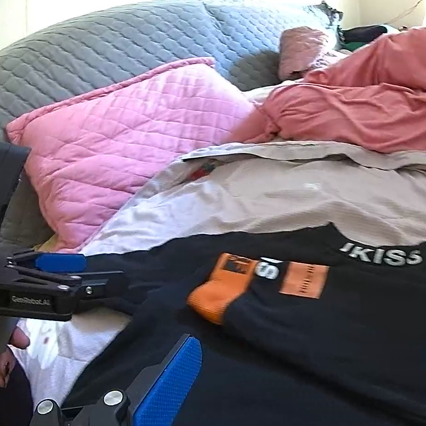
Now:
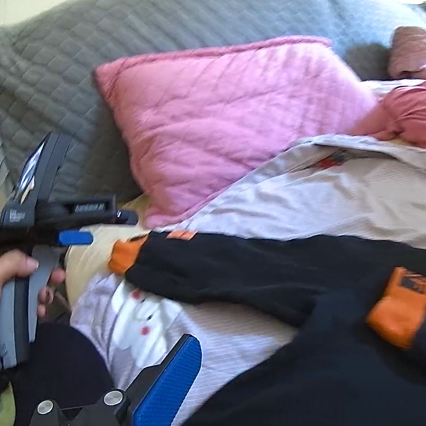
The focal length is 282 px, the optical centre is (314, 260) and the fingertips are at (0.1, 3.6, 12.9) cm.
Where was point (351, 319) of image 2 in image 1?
[177, 304]
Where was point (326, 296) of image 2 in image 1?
[159, 289]
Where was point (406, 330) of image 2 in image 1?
[218, 308]
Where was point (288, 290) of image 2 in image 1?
[136, 289]
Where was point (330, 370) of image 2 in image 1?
[153, 349]
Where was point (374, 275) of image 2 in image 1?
[207, 264]
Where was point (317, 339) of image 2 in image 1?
[143, 325]
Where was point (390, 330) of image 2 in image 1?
[206, 309]
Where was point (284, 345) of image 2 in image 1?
[119, 333]
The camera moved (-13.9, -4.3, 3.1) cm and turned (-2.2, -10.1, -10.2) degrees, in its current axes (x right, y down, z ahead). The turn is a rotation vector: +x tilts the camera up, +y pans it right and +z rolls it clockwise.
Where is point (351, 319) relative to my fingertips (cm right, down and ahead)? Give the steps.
Same point in image 1: (177, 304)
Lens distortion: too large to triangulate
Depth by eye ≈ 27.0 cm
Right of the camera = (x − centre x) × depth ÷ focal length = (351 − 314) × 27.0 ÷ 282 = 3.5 cm
Down from the camera = (y − centre y) × depth ÷ focal length = (319 − 260) × 27.0 ÷ 282 = 5.6 cm
From the fingertips = (right, down, depth) − fingertips = (3.5, 5.6, 27.0) − (0.1, 3.6, 12.9) = (3.4, 2.0, 14.1) cm
Would closing now pinch that exact spot? no
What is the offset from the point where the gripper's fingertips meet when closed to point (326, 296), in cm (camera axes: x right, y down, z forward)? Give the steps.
Same point in image 1: (159, 289)
Lens distortion: too large to triangulate
Depth by eye ≈ 28.2 cm
Right of the camera = (x − centre x) × depth ÷ focal length = (326 − 314) × 28.2 ÷ 282 = 1.2 cm
Down from the camera = (y − centre y) × depth ÷ focal length = (296 − 260) × 28.2 ÷ 282 = 3.6 cm
From the fingertips = (right, down, depth) − fingertips = (1.2, 3.6, 28.2) − (0.1, 3.6, 12.9) = (1.1, 0.0, 15.3) cm
Would closing now pinch that exact spot? no
